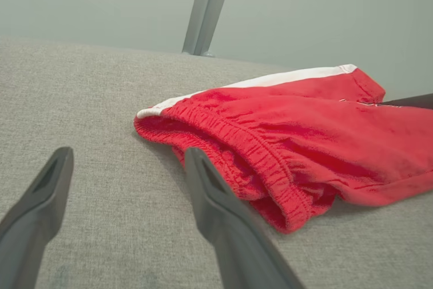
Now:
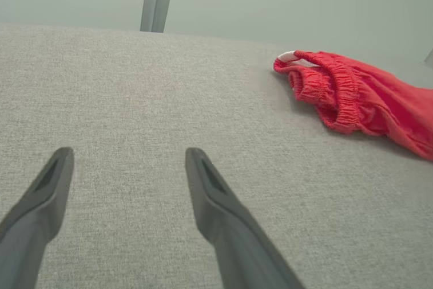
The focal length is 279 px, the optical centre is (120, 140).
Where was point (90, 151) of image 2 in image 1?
[135, 244]
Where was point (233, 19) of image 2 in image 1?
[289, 38]
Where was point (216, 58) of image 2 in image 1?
hidden
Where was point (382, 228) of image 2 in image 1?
out of view
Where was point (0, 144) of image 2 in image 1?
hidden
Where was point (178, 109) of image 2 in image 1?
hidden
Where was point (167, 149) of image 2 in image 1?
hidden
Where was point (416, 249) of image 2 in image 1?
out of view
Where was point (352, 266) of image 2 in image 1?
out of view
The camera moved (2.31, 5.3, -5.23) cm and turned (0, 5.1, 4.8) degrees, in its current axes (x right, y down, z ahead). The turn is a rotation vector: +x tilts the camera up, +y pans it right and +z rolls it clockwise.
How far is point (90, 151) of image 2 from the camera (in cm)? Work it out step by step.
Match in image 1: (135, 244)
Lens distortion: small
Corrected for the turn = (135, 244) rotated by (0, -5.1, -4.8) degrees = (119, 243)
Shift in y = 243 - 151 = 92 px
Pixels from centre = 243 - 140 = 103 px
Depth = (focal length × move down - pixels from centre × move ahead) / shift = (279 × 5.3 - 103 × (-5.23)) / 92 = (1478.7 - (-538.69)) / 92 = 2017.39 / 92 = 21.9 cm
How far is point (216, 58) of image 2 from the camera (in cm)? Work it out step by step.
Match in image 1: hidden, so can't triangulate
Depth by eye ≈ 36.7 cm
